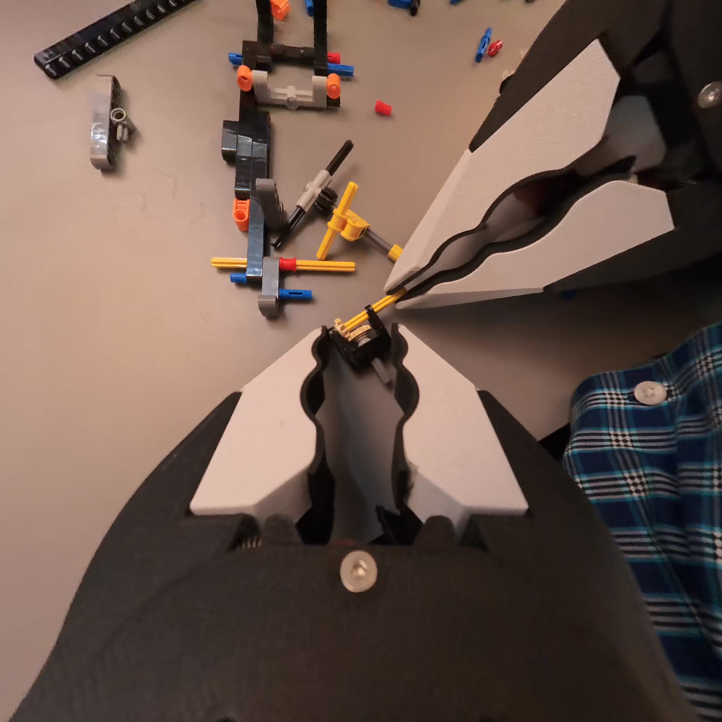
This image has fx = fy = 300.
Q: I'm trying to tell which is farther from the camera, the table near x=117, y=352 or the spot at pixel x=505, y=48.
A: The spot at pixel x=505, y=48, it's more distant.
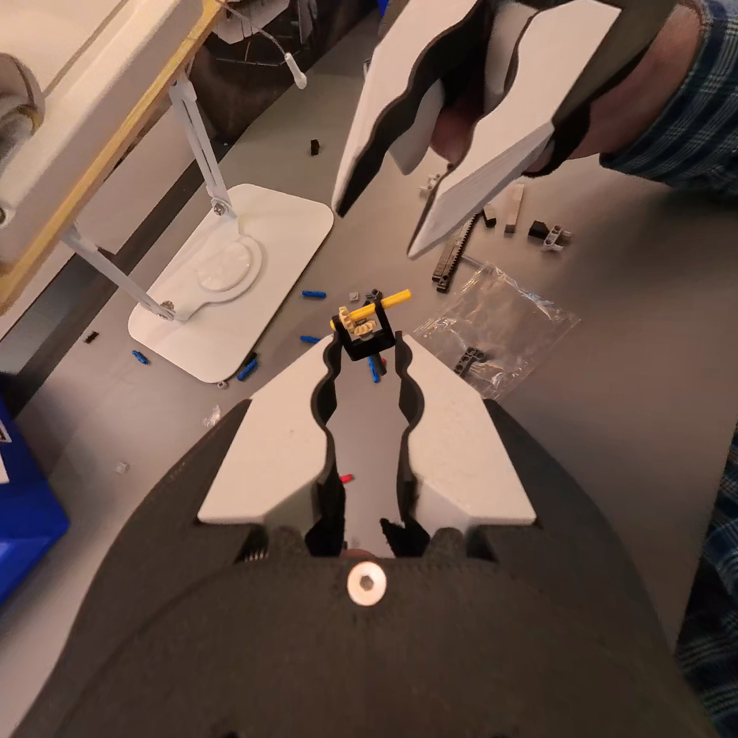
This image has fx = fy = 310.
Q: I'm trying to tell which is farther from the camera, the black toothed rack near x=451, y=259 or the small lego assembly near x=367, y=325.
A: The black toothed rack, it's more distant.
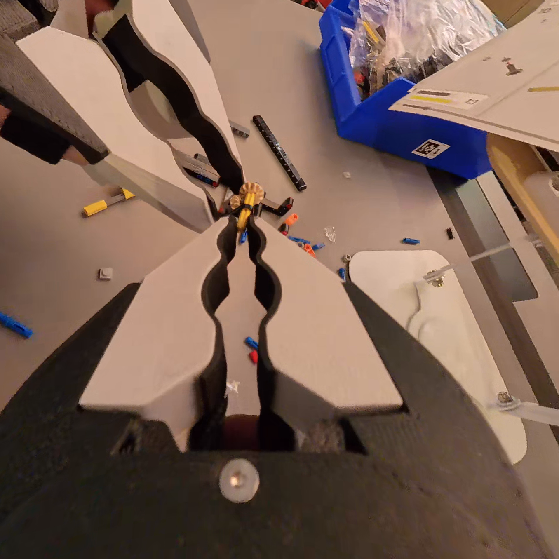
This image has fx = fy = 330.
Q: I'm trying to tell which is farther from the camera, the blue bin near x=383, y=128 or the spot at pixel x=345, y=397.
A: The blue bin near x=383, y=128, it's more distant.
